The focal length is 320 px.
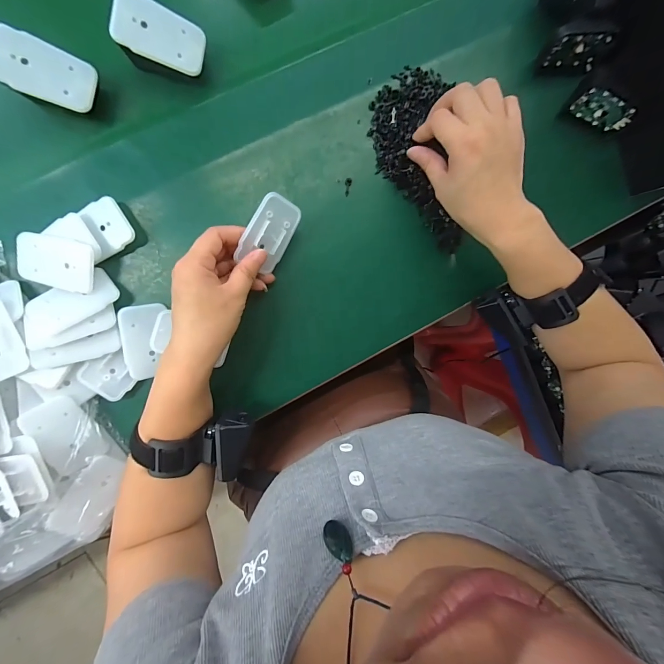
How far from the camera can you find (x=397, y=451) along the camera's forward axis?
10.15 inches

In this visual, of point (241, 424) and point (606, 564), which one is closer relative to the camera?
point (606, 564)

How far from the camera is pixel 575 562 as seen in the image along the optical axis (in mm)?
157

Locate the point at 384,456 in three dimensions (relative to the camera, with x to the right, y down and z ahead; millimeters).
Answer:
(42, 100, 257)

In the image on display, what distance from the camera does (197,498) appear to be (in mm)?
298

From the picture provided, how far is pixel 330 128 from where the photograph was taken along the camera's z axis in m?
0.323

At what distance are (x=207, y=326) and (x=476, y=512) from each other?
0.226 metres

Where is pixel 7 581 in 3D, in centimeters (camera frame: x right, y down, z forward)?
(-29.7, 22.8, 29.2)

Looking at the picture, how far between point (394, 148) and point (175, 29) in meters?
0.216

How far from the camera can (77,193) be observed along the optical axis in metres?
0.300

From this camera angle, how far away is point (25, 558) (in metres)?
0.285

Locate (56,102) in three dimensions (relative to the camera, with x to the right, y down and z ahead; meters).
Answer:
(-0.231, -0.192, 0.267)

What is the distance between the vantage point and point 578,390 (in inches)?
12.02

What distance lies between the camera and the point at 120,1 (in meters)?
0.257

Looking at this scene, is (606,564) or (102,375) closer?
(606,564)

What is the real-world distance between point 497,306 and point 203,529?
0.365 m

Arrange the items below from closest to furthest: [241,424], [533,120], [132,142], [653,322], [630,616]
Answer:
[630,616] → [241,424] → [132,142] → [533,120] → [653,322]

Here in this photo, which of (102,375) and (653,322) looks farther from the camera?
(653,322)

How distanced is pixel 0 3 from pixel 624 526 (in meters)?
0.826

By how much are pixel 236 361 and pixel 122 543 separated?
0.181m

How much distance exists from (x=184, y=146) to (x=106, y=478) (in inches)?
12.93

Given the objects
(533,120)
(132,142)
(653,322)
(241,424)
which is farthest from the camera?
(653,322)

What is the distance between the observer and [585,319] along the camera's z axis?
315mm
